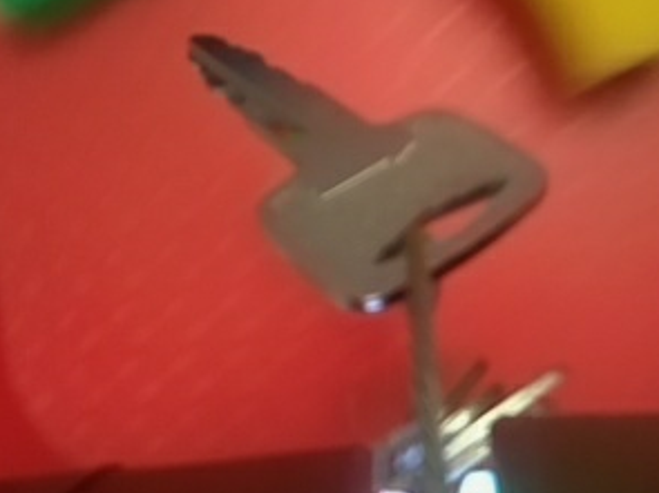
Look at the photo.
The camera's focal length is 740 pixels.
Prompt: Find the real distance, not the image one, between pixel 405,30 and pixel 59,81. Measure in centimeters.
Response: 7.2 centimeters

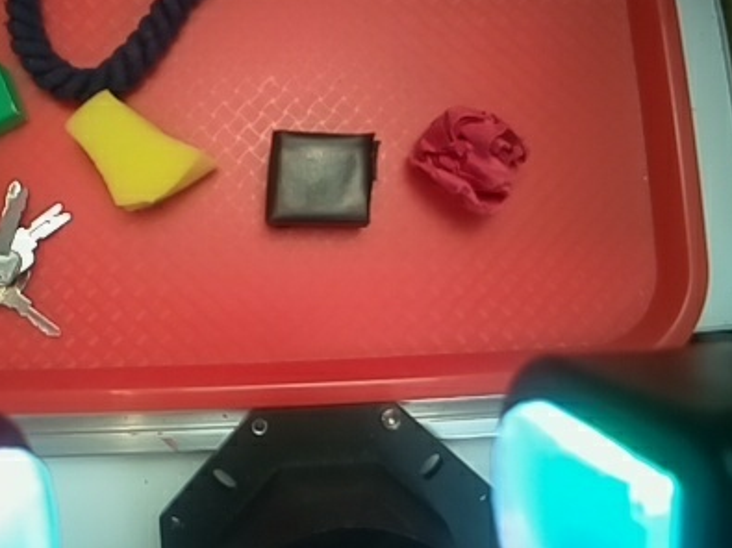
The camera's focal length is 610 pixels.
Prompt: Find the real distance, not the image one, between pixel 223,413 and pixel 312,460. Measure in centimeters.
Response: 4.6 centimeters

